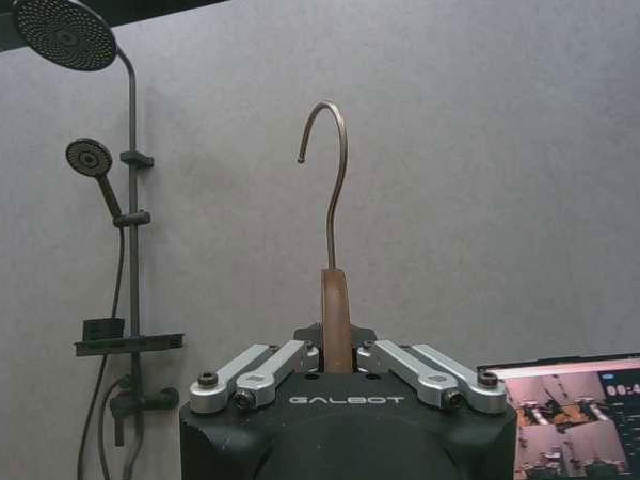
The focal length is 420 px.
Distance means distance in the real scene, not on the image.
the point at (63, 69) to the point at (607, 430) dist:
184 centimetres
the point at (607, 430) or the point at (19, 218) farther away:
The point at (19, 218)
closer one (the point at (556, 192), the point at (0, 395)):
The point at (556, 192)
